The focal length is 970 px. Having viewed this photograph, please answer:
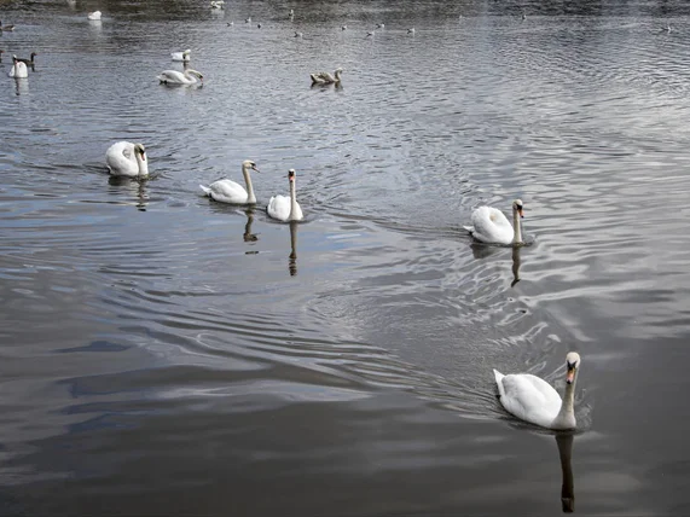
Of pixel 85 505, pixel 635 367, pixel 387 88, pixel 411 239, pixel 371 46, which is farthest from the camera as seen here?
pixel 371 46

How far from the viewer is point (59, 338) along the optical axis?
11471 mm

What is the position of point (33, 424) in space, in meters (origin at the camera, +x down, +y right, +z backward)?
(1.62, -3.04, -9.48)

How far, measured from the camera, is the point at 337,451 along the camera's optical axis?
922 centimetres

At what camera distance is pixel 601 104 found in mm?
28445

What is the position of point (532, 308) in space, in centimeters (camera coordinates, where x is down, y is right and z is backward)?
(67, 250, -1297)

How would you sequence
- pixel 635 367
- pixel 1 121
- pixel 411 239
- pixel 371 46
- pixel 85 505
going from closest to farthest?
pixel 85 505 → pixel 635 367 → pixel 411 239 → pixel 1 121 → pixel 371 46

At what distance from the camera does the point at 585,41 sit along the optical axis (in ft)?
148

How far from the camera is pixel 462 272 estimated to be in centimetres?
1463

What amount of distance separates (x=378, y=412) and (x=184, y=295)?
14.0ft

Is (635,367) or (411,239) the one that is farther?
(411,239)

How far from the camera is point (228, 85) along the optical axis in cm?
3367

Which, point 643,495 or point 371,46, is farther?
point 371,46

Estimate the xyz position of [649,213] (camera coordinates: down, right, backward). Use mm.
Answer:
(-813, 5463, -17405)

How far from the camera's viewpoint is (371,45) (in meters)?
46.7

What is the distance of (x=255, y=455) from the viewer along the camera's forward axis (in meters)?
9.10

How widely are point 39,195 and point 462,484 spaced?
12621 mm

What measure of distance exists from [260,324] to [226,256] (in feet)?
11.0

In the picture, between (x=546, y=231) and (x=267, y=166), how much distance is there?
7.44 metres

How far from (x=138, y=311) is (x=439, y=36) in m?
39.4

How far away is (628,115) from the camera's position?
2668cm

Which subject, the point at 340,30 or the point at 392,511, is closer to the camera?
the point at 392,511

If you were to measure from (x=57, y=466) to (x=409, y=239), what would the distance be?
8.53 m
